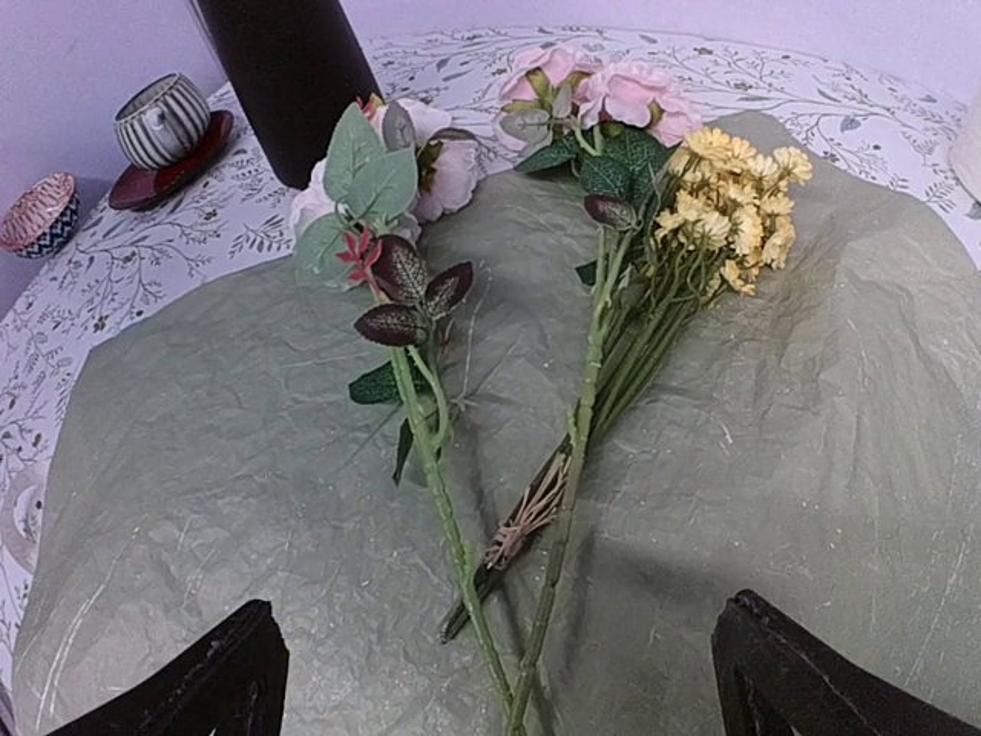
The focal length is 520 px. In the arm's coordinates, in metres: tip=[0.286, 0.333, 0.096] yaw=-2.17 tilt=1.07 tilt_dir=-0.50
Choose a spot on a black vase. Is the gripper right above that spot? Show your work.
Black vase: at (295, 62)
Going straight down, the gripper lands at: (544, 654)
Offset right in the image ≈ -0.119 m
Offset up in the image ≈ 0.302 m
Image right, in the arm's axes = (cos(yaw), sin(yaw)) = (cos(-2.17), sin(-2.17)) = (-0.564, -0.826)
Image up, in the arm's axes = (-sin(yaw), cos(yaw)) = (0.826, -0.564)
Move = offset right · image right + offset up · image up = -0.119 · (-0.564, -0.826) + 0.302 · (0.826, -0.564) = (0.317, -0.072) m
New position = tip + move = (0.286, 0.333) + (0.317, -0.072) = (0.603, 0.261) m
Length of the move = √(0.317² + (-0.072)²) = 0.325 m
Lined up (within 0.02 m)? 0.325 ≥ 0.02, so no
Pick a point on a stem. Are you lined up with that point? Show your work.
Stem: at (610, 275)
Going straight down, the gripper lands at: (544, 654)
Offset right in the image ≈ 0.040 m
Offset up in the image ≈ 0.137 m
Image right, in the arm's axes = (cos(yaw), sin(yaw)) = (cos(-2.17), sin(-2.17)) = (-0.564, -0.826)
Image up, in the arm's axes = (-sin(yaw), cos(yaw)) = (0.826, -0.564)
Move = offset right · image right + offset up · image up = 0.040 · (-0.564, -0.826) + 0.137 · (0.826, -0.564) = (0.091, -0.110) m
New position = tip + move = (0.286, 0.333) + (0.091, -0.110) = (0.377, 0.223) m
Length of the move = √(0.091² + (-0.110)²) = 0.143 m
Lined up (within 0.02 m)? 0.143 ≥ 0.02, so no
